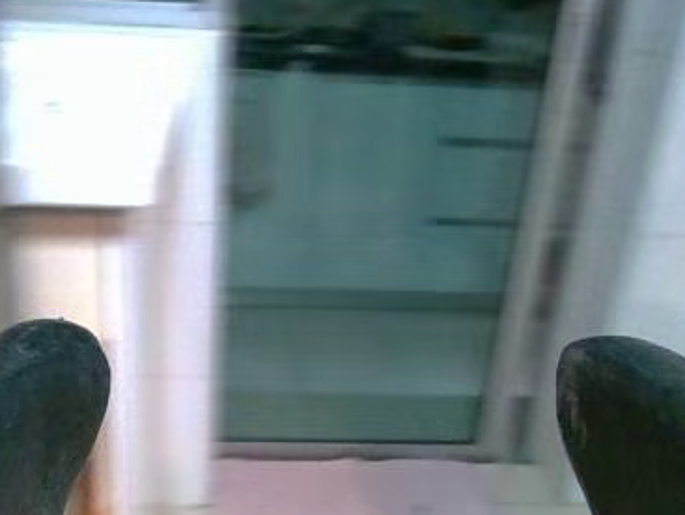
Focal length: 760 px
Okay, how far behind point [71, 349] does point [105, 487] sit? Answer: 581 mm
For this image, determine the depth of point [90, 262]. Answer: 605 mm
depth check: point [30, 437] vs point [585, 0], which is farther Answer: point [585, 0]
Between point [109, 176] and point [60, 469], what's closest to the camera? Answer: point [60, 469]
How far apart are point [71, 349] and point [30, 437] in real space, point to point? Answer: 16 mm
